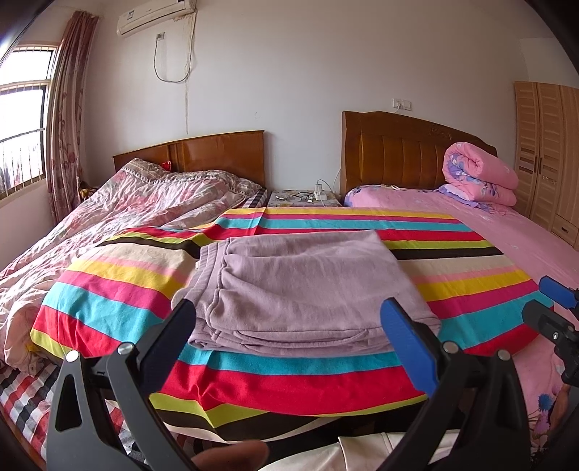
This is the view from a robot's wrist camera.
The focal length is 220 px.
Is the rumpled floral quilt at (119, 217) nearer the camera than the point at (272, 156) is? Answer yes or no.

yes

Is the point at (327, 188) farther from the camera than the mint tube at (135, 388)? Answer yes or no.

no mint tube in view

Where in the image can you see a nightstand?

(304, 199)

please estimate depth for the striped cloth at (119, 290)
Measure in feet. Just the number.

1.0

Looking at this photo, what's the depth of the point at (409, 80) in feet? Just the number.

4.5

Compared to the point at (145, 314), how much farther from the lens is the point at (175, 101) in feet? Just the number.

3.9

